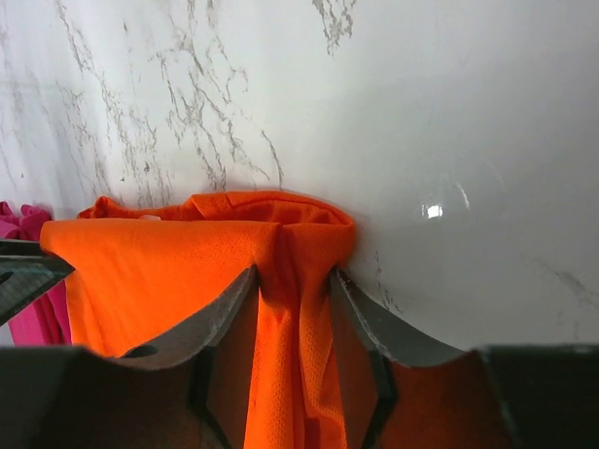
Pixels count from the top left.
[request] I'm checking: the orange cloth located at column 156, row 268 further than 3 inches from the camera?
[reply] Yes
